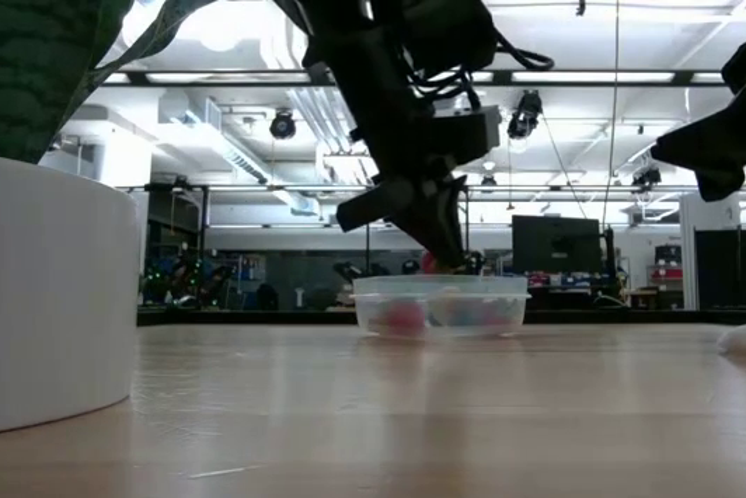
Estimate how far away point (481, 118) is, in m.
0.338
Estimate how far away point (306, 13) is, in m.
0.372
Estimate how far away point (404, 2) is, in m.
0.379
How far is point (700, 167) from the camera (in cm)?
39.9
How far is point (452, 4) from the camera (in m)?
0.358
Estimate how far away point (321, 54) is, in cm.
35.9
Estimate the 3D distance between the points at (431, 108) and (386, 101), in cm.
4.4
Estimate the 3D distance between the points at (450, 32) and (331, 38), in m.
0.094
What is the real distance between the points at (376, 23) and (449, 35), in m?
0.068
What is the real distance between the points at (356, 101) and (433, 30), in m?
0.082
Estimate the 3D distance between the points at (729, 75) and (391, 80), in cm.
31.2
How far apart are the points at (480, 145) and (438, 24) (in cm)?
10.3
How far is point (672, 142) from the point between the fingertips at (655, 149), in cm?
1.6
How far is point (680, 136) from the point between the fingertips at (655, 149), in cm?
2.2
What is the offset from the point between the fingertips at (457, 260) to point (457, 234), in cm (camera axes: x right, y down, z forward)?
-0.1, -2.3, -0.7
